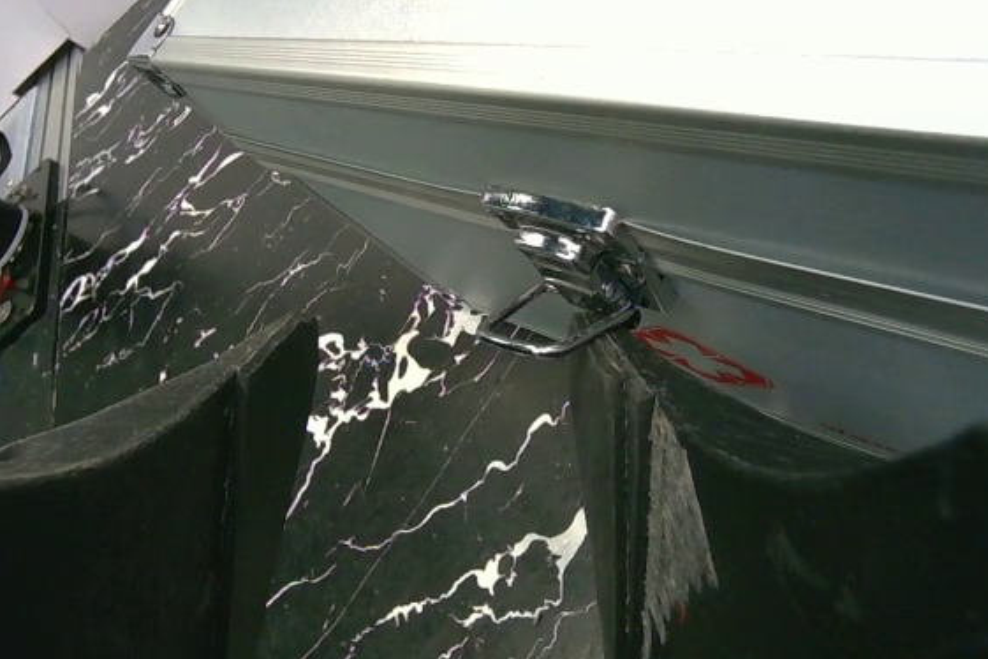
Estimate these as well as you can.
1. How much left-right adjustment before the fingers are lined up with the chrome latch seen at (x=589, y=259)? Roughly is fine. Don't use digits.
three centimetres to the right
